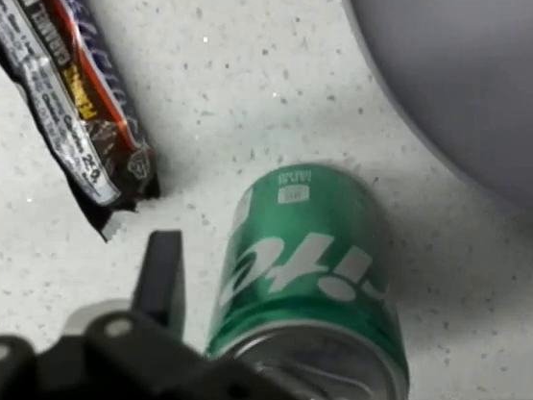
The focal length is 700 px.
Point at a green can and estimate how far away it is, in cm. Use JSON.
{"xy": [304, 314], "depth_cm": 17.5}
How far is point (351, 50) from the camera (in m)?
0.250
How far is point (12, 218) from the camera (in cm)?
28.6
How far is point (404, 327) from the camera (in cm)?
29.4
